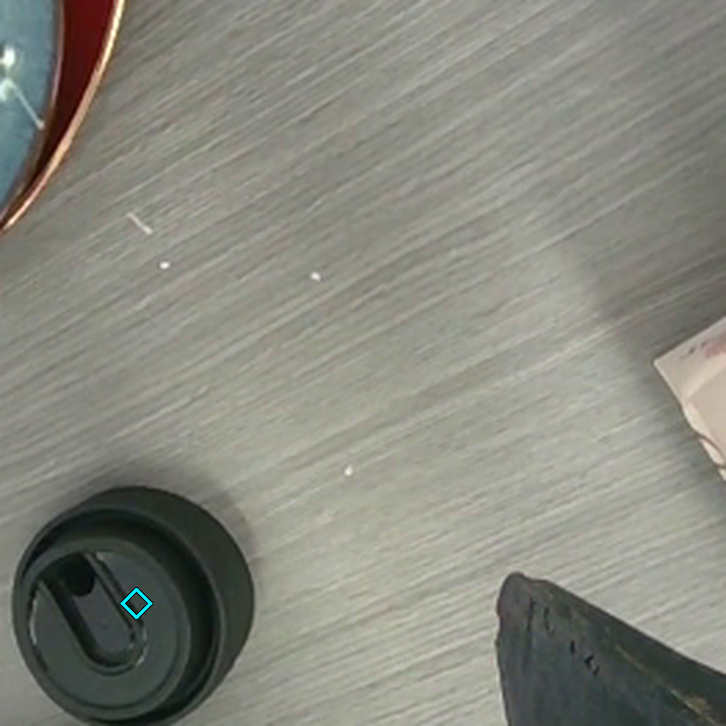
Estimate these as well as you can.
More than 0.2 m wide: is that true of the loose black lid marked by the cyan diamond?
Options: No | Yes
No
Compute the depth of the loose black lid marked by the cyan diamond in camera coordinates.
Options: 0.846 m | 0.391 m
0.391 m
